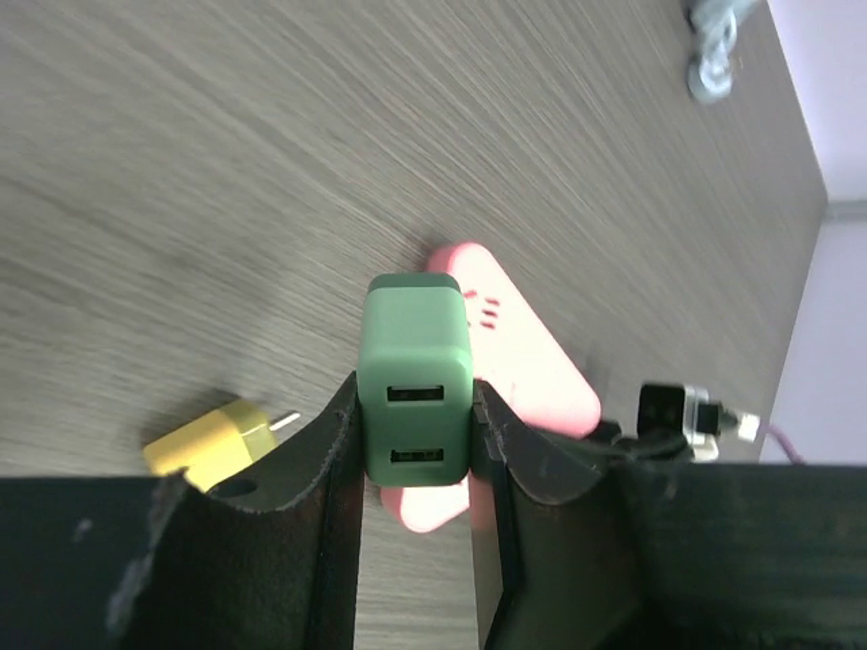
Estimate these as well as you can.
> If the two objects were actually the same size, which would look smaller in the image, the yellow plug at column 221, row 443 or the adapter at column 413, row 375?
the yellow plug
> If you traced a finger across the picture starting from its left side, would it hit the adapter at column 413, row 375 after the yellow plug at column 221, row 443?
yes
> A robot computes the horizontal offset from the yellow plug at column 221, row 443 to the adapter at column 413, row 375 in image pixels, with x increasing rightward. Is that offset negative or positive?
positive
